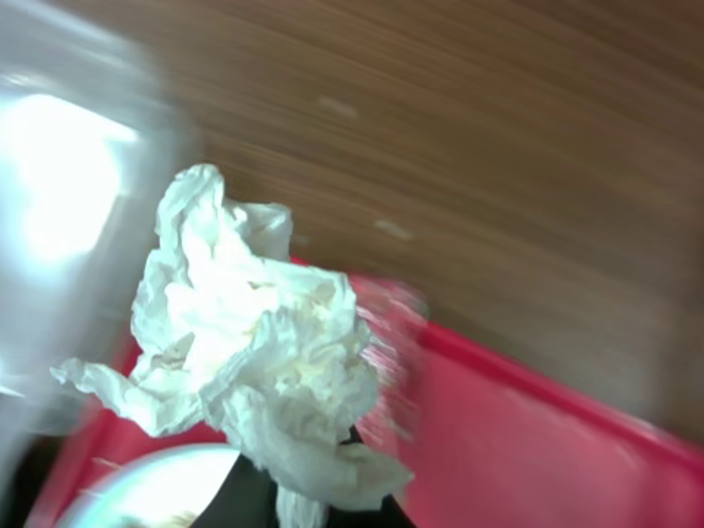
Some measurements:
<question>Q: distance between the point at (x=43, y=129) and the point at (x=181, y=55)?
A) 9 cm
B) 5 cm</question>
<answer>A</answer>
<question>distance camera the point at (x=467, y=115)
A) 56 cm
B) 30 cm</question>
<answer>B</answer>
<question>What is the distance between the camera and the point at (x=43, y=129)?
A) 24 cm
B) 6 cm
C) 12 cm
D) 3 cm</question>
<answer>A</answer>
<question>Need depth of the point at (x=282, y=43) from the camera.
A) 13 cm
B) 27 cm</question>
<answer>B</answer>
<question>depth from camera for the point at (x=577, y=75)
A) 8 cm
B) 16 cm
C) 4 cm
D) 31 cm</question>
<answer>D</answer>
<question>I want the depth gap: how far behind the point at (x=128, y=468) is the point at (x=590, y=138)?
A) 19 cm
B) 32 cm
C) 11 cm
D) 7 cm</question>
<answer>D</answer>
<question>What is the Euclidean distance between the point at (x=282, y=43) and the point at (x=590, y=138)?
A) 31 cm
B) 20 cm</question>
<answer>B</answer>
